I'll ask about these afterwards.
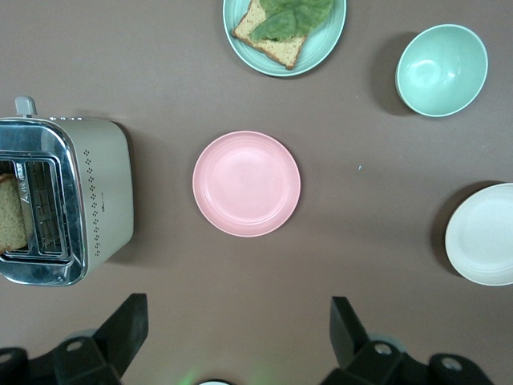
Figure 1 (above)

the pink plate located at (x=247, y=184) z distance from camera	59 cm.
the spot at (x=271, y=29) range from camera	49 cm.
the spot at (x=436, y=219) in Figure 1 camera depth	58 cm.
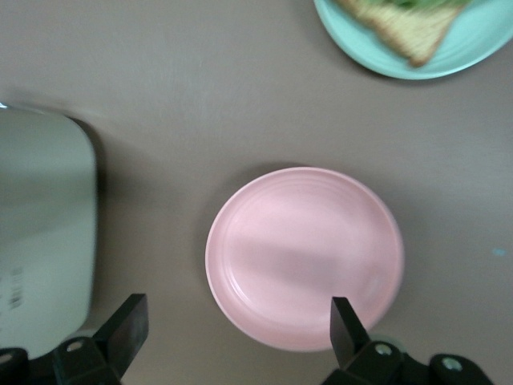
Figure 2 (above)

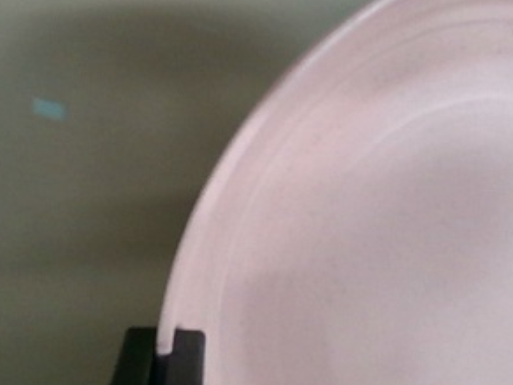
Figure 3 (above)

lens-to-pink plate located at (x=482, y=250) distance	20 cm.
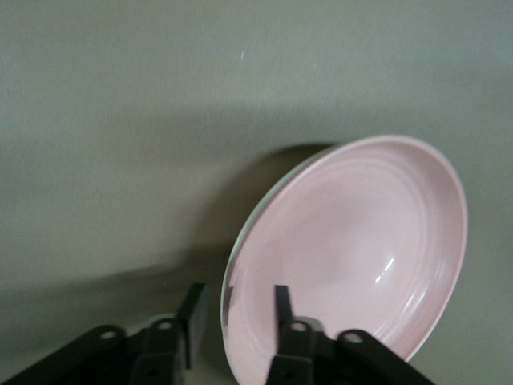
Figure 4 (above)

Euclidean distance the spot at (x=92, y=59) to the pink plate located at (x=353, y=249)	19 cm.
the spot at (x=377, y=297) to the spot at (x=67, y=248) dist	21 cm.
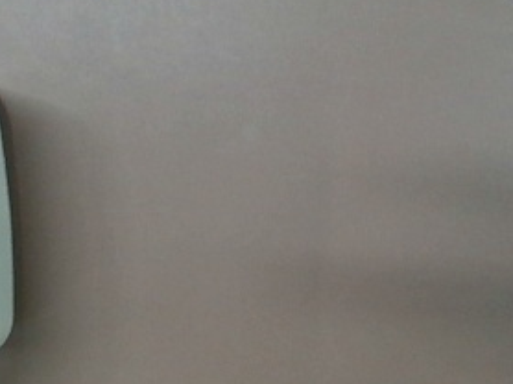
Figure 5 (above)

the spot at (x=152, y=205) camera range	61 cm.
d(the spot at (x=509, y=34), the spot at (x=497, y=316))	23 cm.
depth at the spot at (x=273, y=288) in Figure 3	18 cm.
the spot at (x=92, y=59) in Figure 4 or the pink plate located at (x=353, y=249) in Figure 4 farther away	The pink plate located at (x=353, y=249) in Figure 4.
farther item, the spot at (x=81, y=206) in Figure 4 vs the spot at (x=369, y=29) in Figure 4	The spot at (x=369, y=29) in Figure 4.
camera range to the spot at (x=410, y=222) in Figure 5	60 cm.
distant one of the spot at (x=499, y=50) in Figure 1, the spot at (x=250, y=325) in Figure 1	The spot at (x=250, y=325) in Figure 1.
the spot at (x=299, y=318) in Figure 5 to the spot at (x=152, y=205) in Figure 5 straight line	16 cm.
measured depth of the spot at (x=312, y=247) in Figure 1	61 cm.
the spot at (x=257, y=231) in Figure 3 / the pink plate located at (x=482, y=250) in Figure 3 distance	7 cm.
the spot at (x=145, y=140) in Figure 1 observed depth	58 cm.
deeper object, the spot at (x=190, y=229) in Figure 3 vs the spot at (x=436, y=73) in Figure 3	The spot at (x=436, y=73) in Figure 3.
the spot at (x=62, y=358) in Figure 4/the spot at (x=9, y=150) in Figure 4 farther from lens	The spot at (x=9, y=150) in Figure 4.
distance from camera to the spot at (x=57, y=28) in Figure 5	59 cm.
